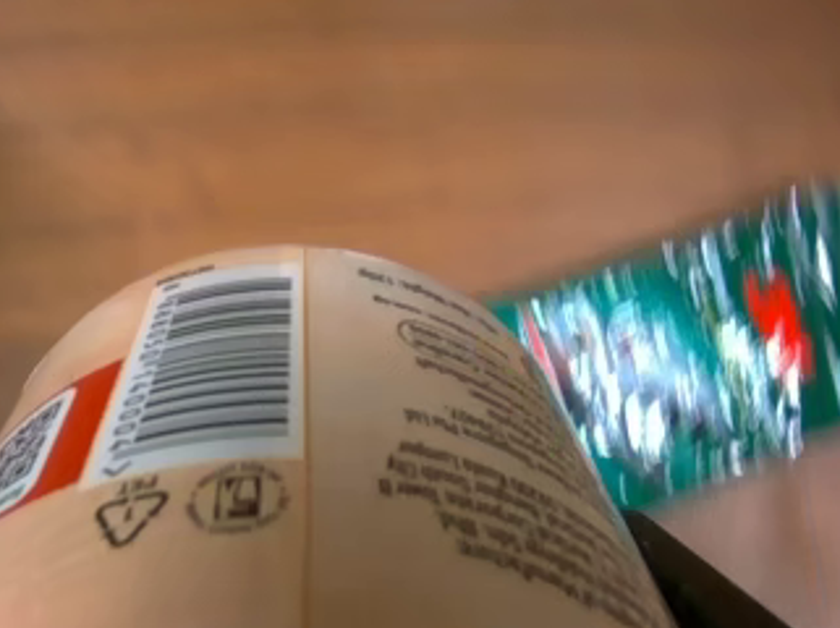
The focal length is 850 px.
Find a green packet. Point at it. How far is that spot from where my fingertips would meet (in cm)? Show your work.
Where the fingertips would meet: at (295, 561), depth ≈ 9.5 cm
Green packet: at (720, 349), depth ≈ 49.2 cm
Forward = object depth − fingertip depth = 49.2 − 9.5 = 39.7 cm
Right of the fingertips ≈ 24.3 cm
Down from the fingertips ≈ 1.8 cm
Total distance = √(forward² + right² + down²) = √(39.7² + 24.3² + 1.8²) = 46.6 cm
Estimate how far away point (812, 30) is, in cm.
55.3
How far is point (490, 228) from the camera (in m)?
0.478
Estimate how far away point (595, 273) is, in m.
0.487
